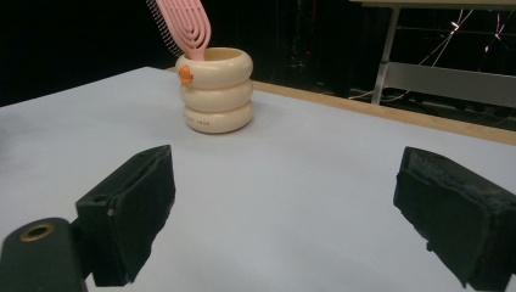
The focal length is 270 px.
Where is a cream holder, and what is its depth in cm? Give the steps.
Position in the image: (216, 93)
Edge pixels: (180, 90), (252, 90)
Size in pixels = 252 - 180 = 72 px
Actual size ≈ 9.5 cm
Depth = focal length * actual size / size in pixels = 270 * 9.5 / 72 = 35.6 cm
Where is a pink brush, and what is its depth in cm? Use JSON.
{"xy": [183, 15], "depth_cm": 33.8}
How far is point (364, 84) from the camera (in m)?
1.81
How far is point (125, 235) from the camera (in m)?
0.07
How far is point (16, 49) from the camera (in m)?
0.69
